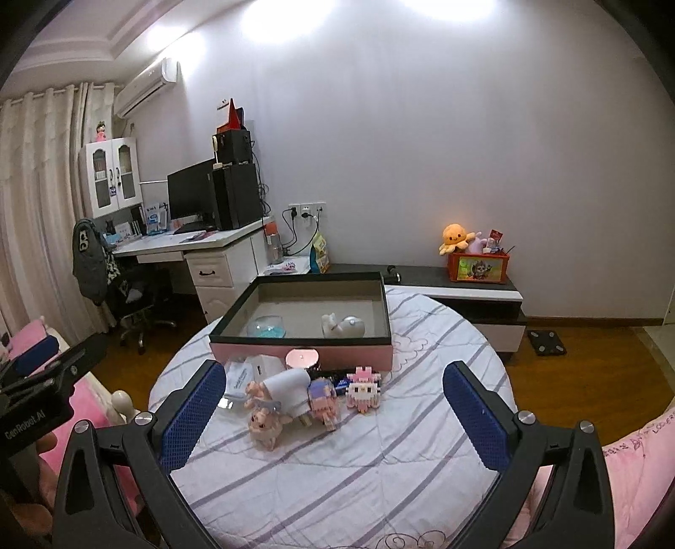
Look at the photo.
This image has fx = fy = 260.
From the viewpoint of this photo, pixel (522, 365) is 113 cm away.
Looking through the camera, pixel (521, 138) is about 99 cm away.
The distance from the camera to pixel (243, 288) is 139 cm.
